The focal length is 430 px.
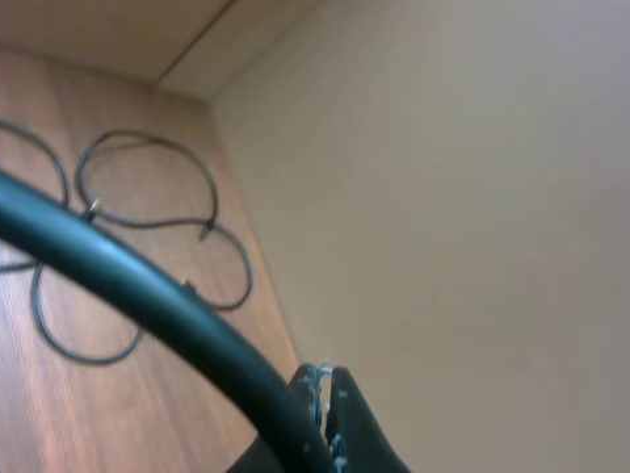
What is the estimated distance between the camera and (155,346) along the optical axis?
0.53 metres

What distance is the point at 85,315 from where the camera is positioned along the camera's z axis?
0.48 meters

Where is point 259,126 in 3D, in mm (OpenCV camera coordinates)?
(-96, -190, 742)

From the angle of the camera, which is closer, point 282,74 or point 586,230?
point 586,230

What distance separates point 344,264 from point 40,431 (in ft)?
1.37

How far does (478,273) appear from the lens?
535 millimetres

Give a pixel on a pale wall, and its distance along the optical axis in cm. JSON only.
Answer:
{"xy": [499, 197], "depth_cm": 51.6}

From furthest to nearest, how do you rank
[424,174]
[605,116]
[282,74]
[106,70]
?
1. [282,74]
2. [106,70]
3. [424,174]
4. [605,116]

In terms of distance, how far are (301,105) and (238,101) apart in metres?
0.14

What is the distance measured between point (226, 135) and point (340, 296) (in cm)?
36.7

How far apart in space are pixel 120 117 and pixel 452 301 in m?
0.54

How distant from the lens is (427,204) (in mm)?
571

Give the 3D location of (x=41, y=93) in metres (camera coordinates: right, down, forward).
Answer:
(-0.353, -0.184, 0.555)

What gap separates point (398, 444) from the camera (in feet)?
2.00

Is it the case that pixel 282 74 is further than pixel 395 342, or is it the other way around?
pixel 282 74

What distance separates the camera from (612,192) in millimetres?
448

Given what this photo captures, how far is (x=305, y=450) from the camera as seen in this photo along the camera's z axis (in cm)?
5.6

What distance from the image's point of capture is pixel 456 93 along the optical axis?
1.778 feet

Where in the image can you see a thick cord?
(104, 263)
